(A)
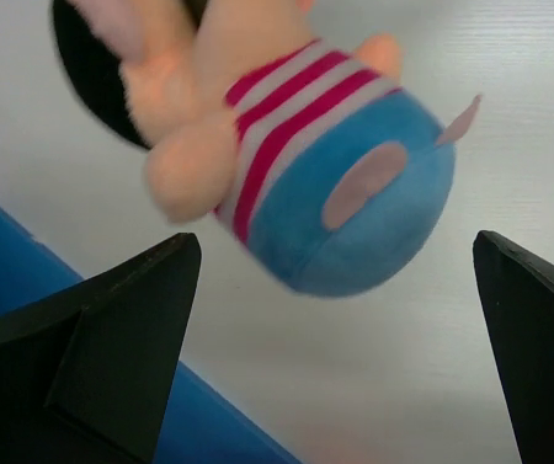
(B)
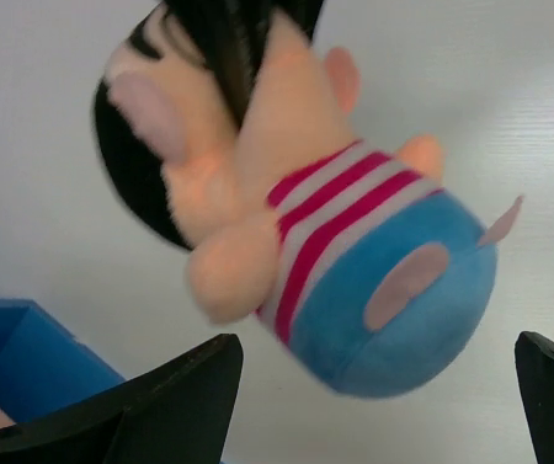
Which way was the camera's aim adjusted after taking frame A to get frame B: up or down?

Up

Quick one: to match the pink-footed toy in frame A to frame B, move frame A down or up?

Down

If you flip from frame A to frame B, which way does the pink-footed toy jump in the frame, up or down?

Down

